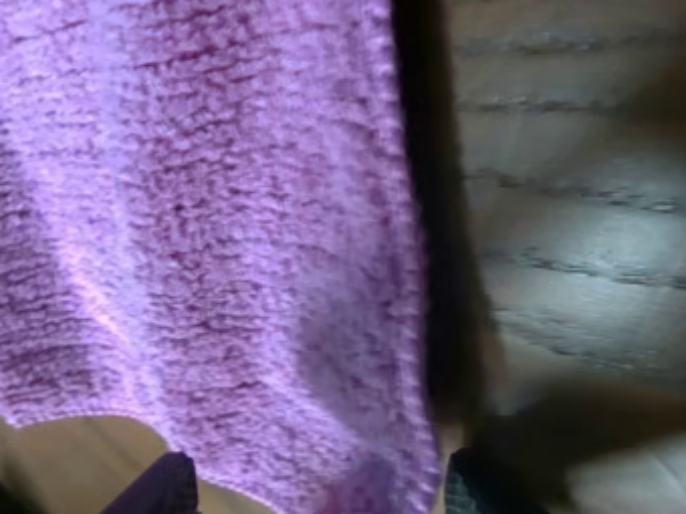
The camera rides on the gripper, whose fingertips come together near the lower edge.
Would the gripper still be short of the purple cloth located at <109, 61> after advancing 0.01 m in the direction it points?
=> Yes
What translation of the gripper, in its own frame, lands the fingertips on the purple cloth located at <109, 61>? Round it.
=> 1 in left / 2 in up / 1 in forward
